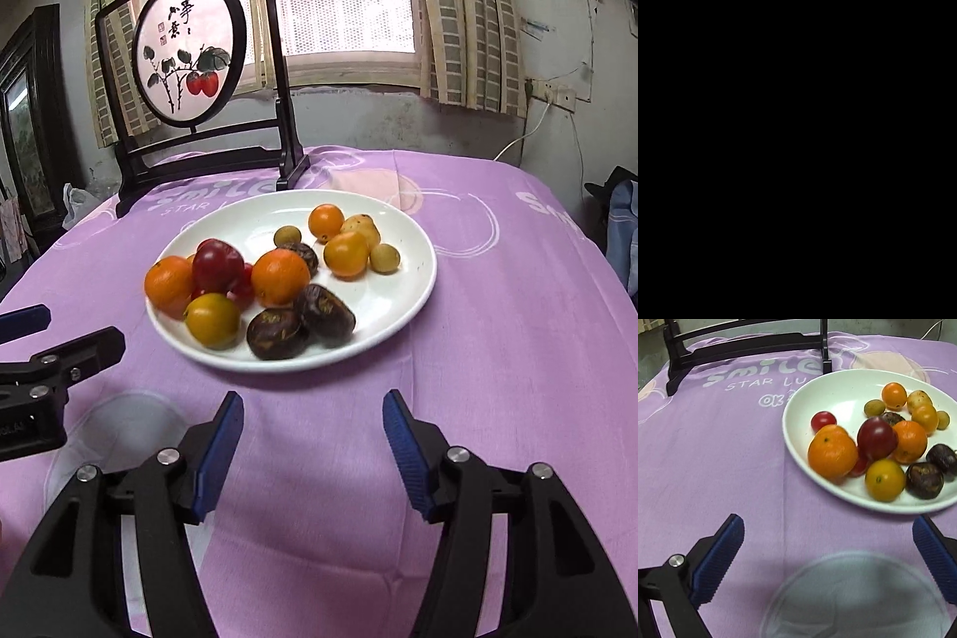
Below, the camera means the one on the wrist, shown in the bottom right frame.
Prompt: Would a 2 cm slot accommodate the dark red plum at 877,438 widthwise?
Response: No.

